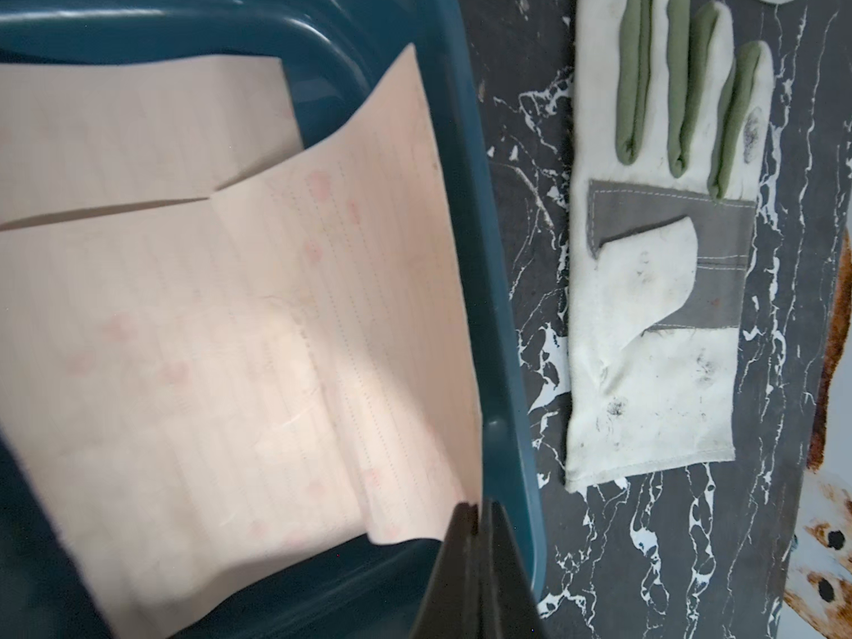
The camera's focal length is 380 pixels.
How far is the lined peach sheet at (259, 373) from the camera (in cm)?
13.6
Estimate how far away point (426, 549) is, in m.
0.17
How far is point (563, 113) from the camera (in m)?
0.19
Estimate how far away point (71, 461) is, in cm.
12.1
